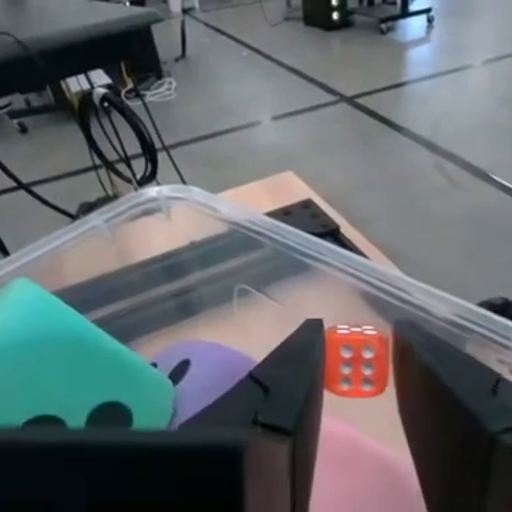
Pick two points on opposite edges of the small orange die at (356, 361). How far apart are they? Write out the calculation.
Actual span ≈ 1.6 cm
Endpoints: (356, 324), (356, 397)
Apparent span = 397 − 324 = 73 px
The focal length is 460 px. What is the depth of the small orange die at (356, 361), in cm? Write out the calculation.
Distance = focal length × actual span / apparent span = 460 × 1.6 / 73 = 10.1 cm
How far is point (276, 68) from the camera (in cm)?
358.4
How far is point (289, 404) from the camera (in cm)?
6.5
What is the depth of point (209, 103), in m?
3.123
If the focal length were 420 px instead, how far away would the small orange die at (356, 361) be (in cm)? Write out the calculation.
Distance = focal length × actual span / apparent span = 420 × 1.6 / 73 = 9.2 cm
